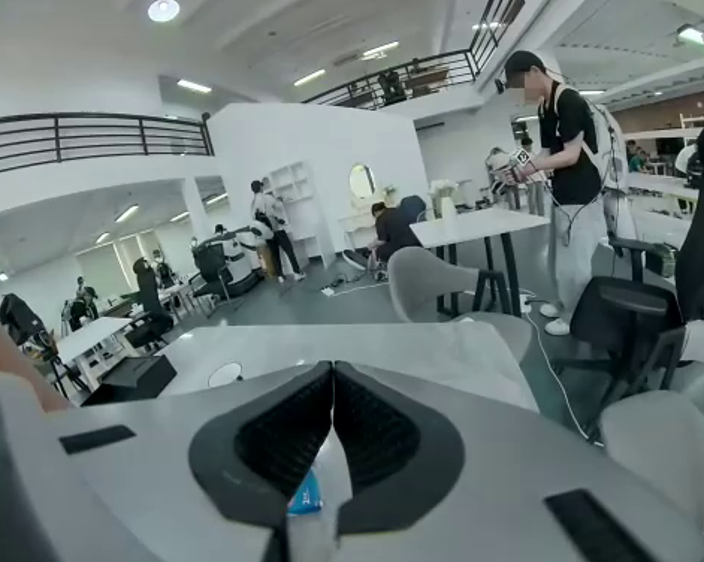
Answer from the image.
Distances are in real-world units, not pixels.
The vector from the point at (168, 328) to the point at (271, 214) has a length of 2.51m.
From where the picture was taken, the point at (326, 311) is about 2.38m away.
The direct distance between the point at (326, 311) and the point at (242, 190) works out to 3.38m.
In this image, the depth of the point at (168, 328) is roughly 1.97m.
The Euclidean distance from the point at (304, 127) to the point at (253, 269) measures 2.81m.
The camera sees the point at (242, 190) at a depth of 4.07m.
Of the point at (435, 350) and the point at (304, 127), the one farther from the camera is the point at (304, 127).
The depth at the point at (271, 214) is 3.73m.
